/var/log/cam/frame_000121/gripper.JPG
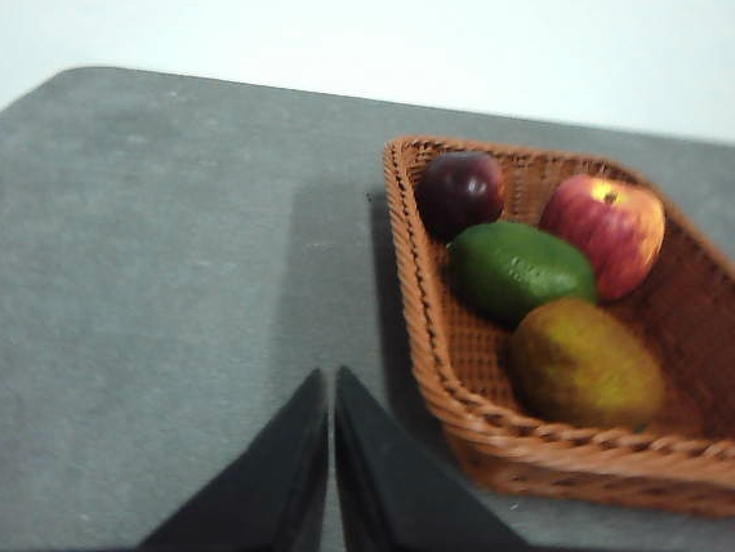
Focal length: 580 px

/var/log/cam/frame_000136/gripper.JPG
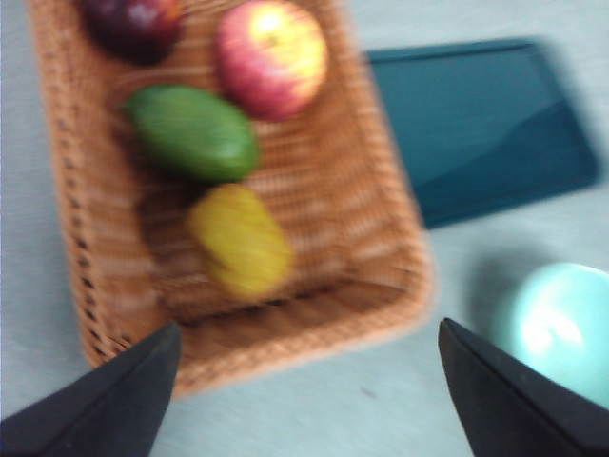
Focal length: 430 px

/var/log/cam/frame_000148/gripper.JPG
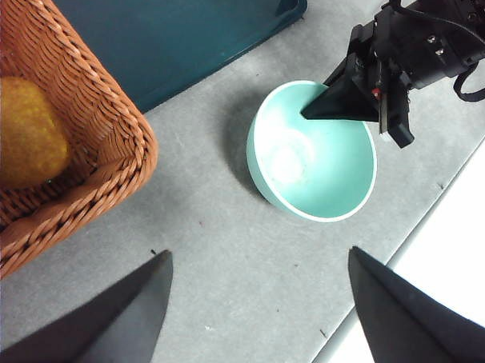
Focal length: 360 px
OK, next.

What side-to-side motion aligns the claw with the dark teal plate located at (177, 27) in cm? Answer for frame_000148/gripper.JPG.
8.1cm left
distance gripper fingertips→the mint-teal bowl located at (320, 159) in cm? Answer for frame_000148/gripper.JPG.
25.1cm
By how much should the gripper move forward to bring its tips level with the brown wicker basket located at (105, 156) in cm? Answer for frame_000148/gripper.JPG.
14.5cm
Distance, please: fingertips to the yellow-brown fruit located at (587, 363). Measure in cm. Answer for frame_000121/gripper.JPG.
17.2cm
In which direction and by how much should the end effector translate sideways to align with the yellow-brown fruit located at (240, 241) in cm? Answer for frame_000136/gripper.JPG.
4.2cm left
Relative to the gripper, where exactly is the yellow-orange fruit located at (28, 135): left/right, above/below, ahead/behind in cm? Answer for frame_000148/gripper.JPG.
14.3cm left, 1.4cm up, 11.0cm forward
